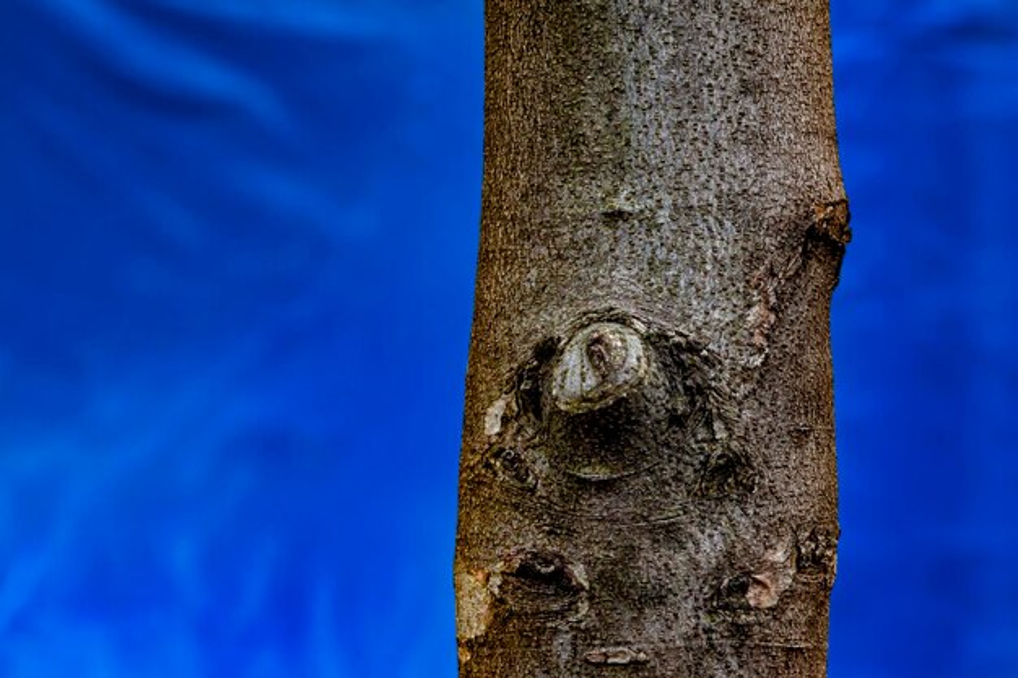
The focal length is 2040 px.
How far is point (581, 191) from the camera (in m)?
0.88
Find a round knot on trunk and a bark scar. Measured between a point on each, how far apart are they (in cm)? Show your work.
Round knot on trunk: at (597, 368), depth ≈ 84.1 cm
Bark scar: at (617, 656), depth ≈ 84.0 cm
Gap in the image plane ≈ 11.9 cm
Depth gap = 84.1 - 84.0 = 0.1 cm
Total distance = √(gap in the image plane² + depth gap²) = √(11.9² + 0.1²) = 11.9 cm
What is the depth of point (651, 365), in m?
0.84
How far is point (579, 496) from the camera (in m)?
0.85
